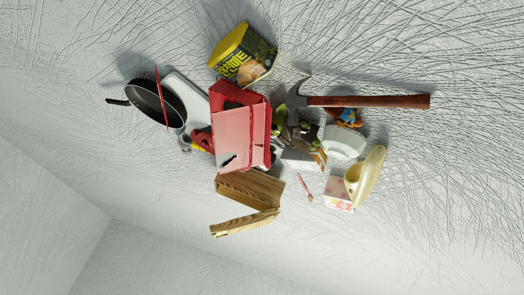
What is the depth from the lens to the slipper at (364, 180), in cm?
103.7
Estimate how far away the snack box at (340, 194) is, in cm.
120.1
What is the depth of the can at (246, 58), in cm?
82.6
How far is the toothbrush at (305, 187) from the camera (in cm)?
134.5
